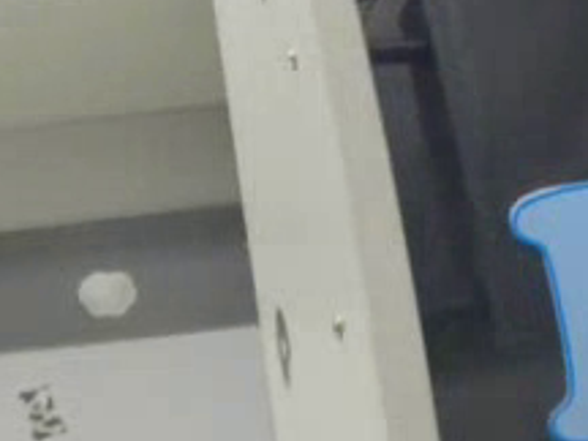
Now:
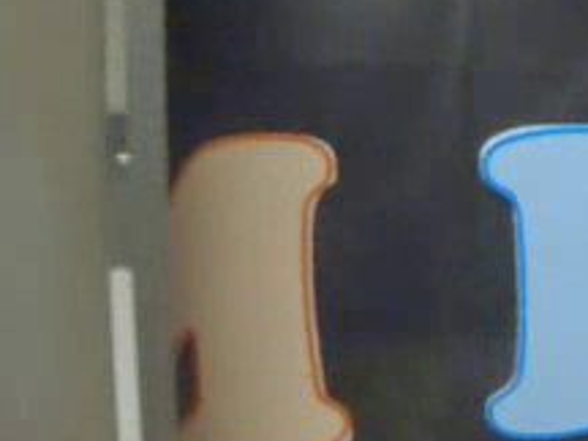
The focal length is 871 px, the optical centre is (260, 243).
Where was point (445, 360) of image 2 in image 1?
[511, 388]
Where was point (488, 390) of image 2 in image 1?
[549, 408]
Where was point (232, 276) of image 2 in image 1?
hidden
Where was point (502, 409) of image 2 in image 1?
[563, 422]
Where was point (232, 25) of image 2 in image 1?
hidden
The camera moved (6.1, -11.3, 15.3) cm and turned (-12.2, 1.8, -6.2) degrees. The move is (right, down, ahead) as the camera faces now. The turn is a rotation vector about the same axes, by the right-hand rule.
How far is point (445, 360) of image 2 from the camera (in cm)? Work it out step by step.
Match in image 1: (511, 388)
Lens distortion: too large to triangulate
Estimated depth: about 76.5 cm
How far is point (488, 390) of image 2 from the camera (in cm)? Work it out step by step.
Match in image 1: (549, 408)
Lens distortion: too large to triangulate
Estimated depth: about 76.6 cm
